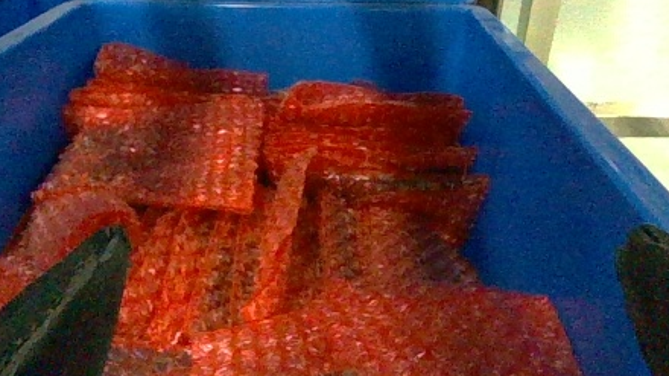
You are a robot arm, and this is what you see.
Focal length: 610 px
I need the approach-axis distance from the fingertips to the wrap-filled bin at 578,184.
1: 26.7 cm
2: 50.6 cm
3: 14.1 cm
3
Distance of the red wrap at 274,244 from the gripper fingertips?
1: 14.0 cm
2: 22.5 cm
2
The wrap-filled bin at 578,184 left of the gripper?
1: No
2: Yes
1
